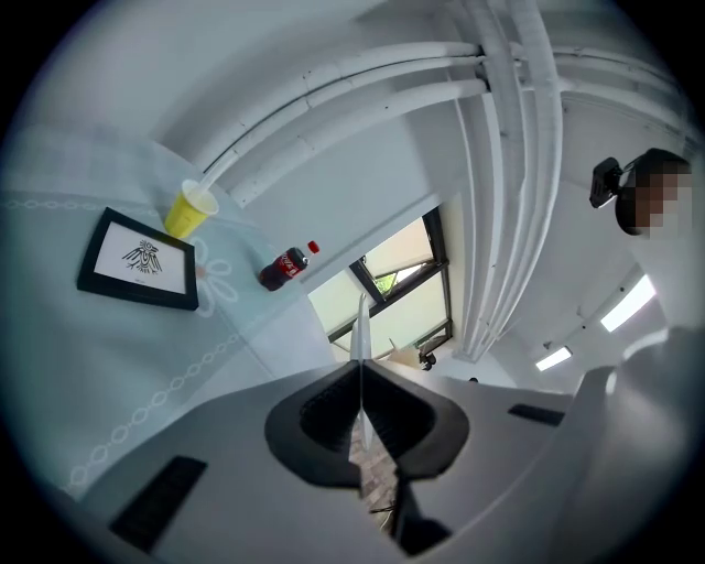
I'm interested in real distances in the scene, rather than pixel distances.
est. distance the point at x=478, y=246 to the point at x=329, y=329	1.8 metres.
depth to the point at x=419, y=182	0.8 metres.
the point at x=247, y=264 distance from lens	0.4 metres.
the point at x=391, y=314 distance from viewpoint	2.1 metres.
